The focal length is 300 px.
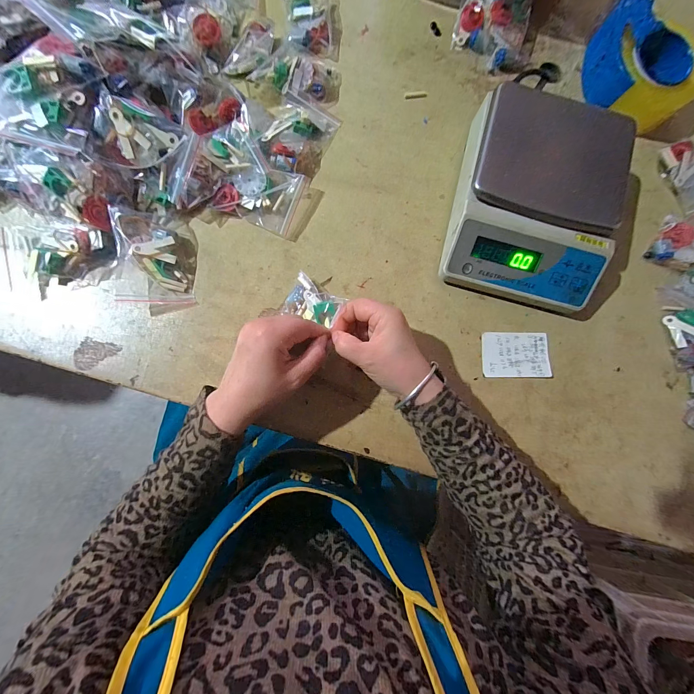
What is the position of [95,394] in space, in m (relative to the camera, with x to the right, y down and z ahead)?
(-0.856, 0.161, 1.020)

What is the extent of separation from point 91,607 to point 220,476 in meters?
0.12

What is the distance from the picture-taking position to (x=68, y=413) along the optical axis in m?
1.02

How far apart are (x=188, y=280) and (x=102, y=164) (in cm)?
15.7

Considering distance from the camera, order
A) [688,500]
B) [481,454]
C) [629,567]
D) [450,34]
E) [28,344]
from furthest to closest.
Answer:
1. [629,567]
2. [450,34]
3. [688,500]
4. [28,344]
5. [481,454]

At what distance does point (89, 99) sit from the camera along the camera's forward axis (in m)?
0.32

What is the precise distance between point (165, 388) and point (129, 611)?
209 millimetres

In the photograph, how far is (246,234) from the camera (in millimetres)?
390

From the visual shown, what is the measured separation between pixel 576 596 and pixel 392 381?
23.0cm

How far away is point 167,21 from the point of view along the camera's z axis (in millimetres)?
389

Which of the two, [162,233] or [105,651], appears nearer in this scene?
[105,651]

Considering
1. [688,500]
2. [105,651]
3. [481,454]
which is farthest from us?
[688,500]

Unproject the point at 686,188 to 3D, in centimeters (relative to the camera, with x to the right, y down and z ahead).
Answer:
(48.9, -22.9, 43.3)

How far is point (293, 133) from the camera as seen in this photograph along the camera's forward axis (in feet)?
1.30

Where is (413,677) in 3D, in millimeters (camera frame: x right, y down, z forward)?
(40, 199, 181)

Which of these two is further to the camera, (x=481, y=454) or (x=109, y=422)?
(x=109, y=422)

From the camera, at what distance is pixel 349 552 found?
272 millimetres

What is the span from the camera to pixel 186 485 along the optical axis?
11.53 inches

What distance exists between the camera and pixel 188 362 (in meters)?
0.37

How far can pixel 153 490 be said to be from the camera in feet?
0.96

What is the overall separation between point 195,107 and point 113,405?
1022mm

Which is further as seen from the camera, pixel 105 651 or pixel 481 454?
pixel 481 454

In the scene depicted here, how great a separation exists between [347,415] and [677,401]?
0.45 metres
